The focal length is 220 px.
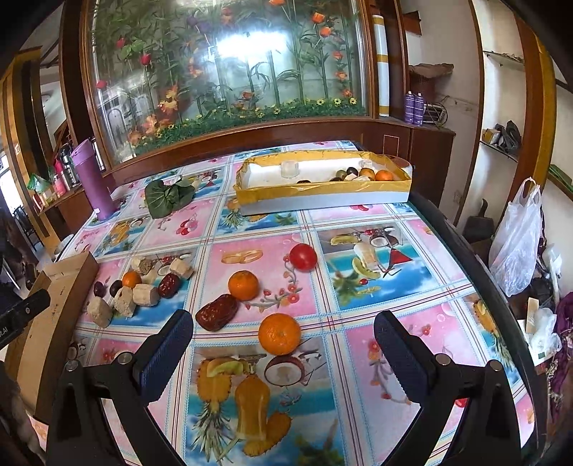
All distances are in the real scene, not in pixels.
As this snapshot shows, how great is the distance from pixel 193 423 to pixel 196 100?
1454mm

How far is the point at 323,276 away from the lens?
242 millimetres

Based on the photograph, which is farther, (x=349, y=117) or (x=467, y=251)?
(x=349, y=117)

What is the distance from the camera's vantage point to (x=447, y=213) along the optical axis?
1.325 m

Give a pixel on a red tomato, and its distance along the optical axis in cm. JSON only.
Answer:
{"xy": [303, 256], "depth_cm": 23.8}

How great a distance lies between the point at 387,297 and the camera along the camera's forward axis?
20.8 centimetres

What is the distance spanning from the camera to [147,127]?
1045 mm

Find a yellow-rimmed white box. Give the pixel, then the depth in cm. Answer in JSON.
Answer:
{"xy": [322, 197], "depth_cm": 32.7}

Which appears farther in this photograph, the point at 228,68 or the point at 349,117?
the point at 349,117

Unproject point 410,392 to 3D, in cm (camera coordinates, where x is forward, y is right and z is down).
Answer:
(6.1, 4.9, 5.6)

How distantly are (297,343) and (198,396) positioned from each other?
4.00 inches

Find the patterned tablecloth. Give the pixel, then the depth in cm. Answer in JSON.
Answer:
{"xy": [394, 286], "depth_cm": 21.7}

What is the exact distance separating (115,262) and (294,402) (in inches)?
13.89

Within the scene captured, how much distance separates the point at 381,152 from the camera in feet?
4.093

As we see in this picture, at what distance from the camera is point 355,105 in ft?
3.679

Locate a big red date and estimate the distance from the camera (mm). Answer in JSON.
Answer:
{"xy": [216, 312], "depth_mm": 194}

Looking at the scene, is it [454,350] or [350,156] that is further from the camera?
[350,156]

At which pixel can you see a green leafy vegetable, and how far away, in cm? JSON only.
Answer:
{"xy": [168, 195], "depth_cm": 40.1}

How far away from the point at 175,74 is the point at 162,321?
4.582ft

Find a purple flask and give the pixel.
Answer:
(93, 179)

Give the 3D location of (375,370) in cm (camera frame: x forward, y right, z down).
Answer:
(15.4, 7.8, 10.4)

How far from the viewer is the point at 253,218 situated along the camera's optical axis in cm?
34.6

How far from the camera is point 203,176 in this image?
1.665ft
